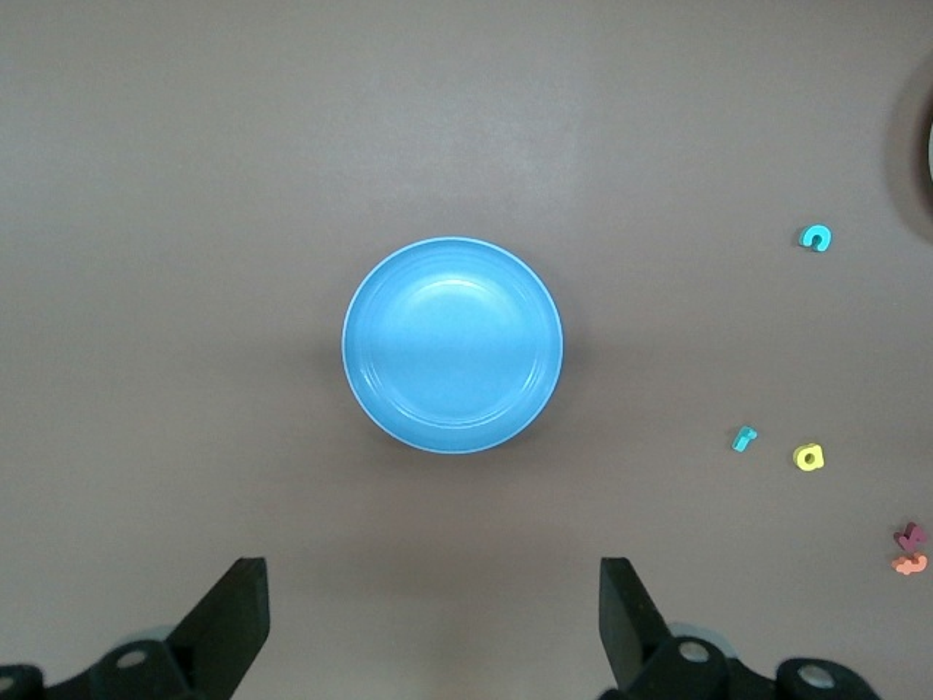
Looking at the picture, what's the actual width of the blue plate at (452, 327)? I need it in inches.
8 in
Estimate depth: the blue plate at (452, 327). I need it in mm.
521 mm
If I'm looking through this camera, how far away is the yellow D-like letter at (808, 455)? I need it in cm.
56 cm
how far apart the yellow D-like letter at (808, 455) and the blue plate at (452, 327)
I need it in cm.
37 cm
